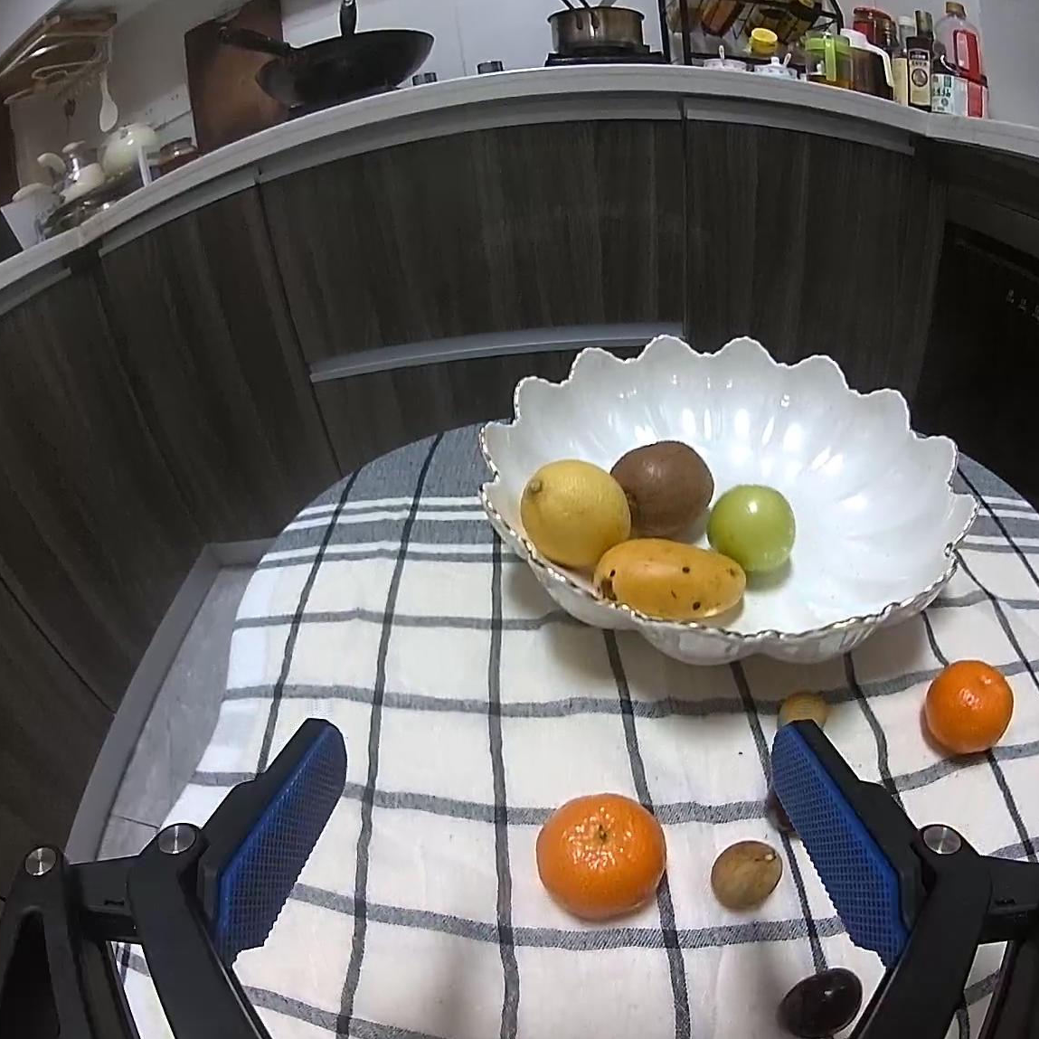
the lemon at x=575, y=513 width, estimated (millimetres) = 52
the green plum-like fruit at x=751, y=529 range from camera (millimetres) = 273
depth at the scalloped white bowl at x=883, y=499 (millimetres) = 314
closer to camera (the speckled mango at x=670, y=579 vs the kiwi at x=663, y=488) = speckled mango
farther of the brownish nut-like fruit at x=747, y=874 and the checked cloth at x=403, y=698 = checked cloth
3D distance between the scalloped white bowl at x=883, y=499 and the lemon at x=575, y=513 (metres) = 0.208
